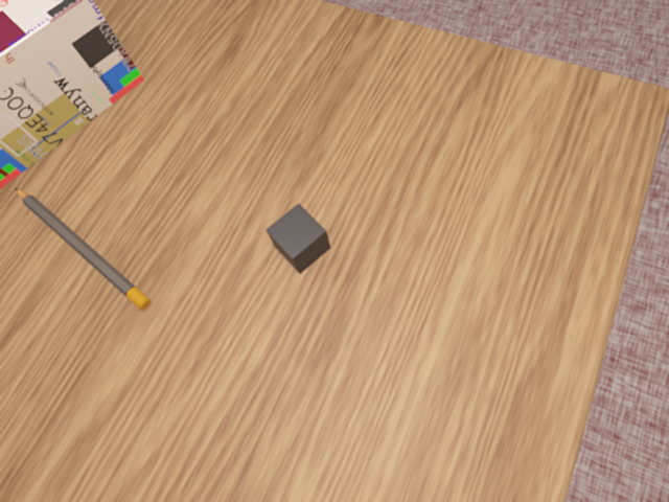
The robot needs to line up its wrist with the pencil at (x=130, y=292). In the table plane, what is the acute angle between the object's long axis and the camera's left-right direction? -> Approx. 39°
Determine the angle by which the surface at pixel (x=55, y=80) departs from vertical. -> Approx. 0°
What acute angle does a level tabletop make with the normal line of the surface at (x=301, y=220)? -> Approx. 90°
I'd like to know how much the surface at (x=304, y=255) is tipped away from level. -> Approx. 89°
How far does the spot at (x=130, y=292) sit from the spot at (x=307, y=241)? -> Approx. 12.2 centimetres
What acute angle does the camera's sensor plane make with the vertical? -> Approx. 66°
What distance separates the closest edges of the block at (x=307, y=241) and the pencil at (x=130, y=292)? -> Approx. 8.7 centimetres
